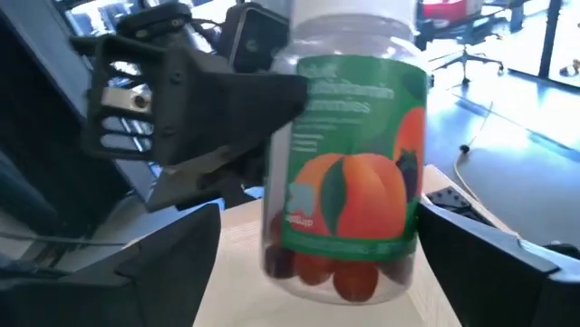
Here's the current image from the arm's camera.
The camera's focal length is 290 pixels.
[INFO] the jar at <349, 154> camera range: 0.09 meters
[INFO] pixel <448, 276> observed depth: 0.09 meters
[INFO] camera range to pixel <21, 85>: 2.07 meters
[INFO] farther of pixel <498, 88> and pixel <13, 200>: pixel <498, 88>
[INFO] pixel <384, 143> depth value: 0.09 meters
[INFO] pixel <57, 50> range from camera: 2.26 meters
